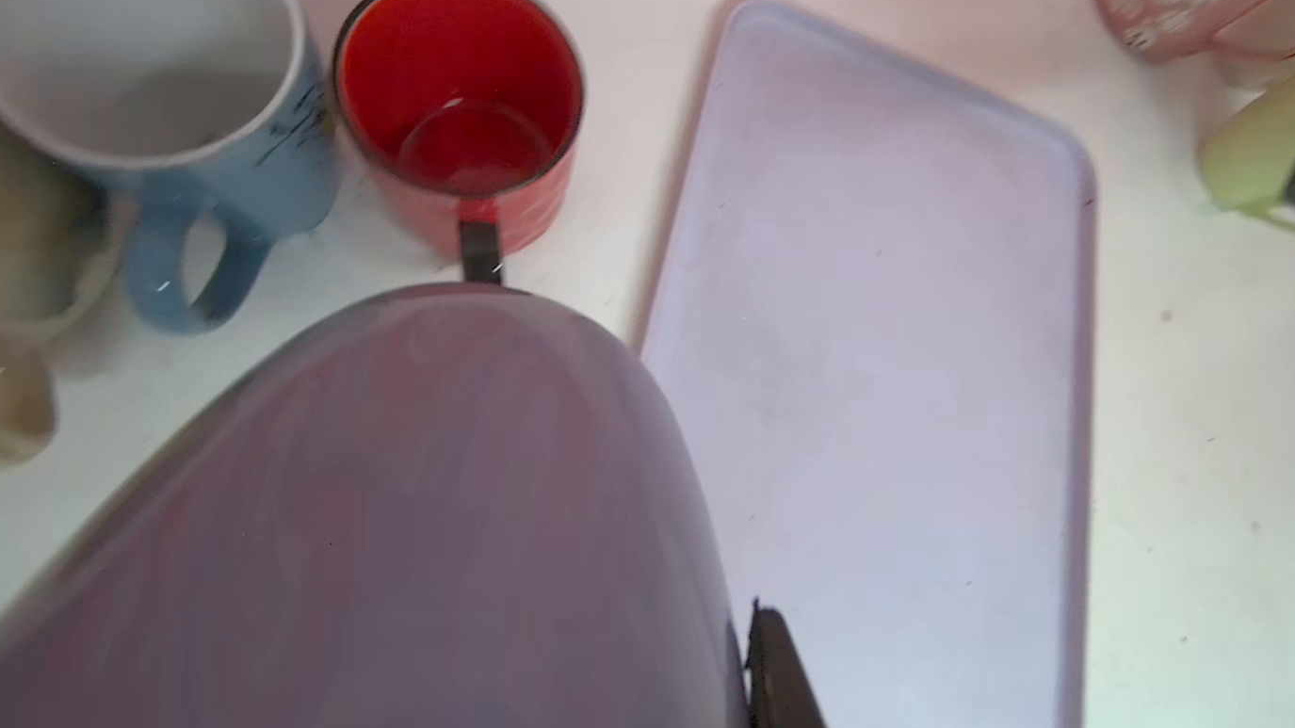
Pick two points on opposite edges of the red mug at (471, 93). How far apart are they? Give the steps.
Actual size ~ 9.2 cm
Edges: (384, 193), (545, 11)
Size in the image = sqrt((545 - 384)**2 + (193 - 11)**2) = 243 px
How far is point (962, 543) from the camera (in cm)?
34.2
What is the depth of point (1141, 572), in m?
0.37
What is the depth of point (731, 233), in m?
0.35
